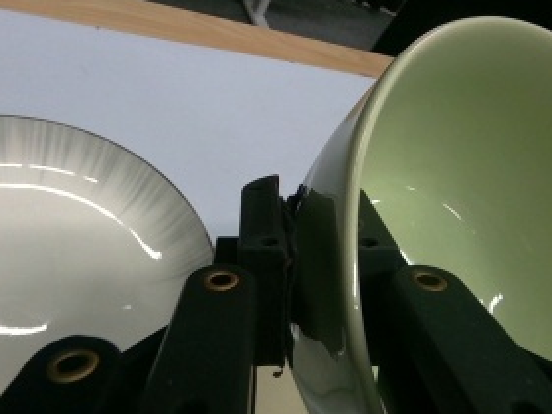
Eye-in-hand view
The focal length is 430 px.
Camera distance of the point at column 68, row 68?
30.5 centimeters.
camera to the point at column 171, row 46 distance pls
38.0 centimeters.
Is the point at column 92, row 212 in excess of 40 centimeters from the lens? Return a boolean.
False
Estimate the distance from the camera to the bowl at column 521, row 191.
17.6 centimeters.
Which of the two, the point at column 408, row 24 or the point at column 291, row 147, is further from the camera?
The point at column 408, row 24.
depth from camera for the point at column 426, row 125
16.5 centimeters.
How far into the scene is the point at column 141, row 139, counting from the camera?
29.5 centimeters.
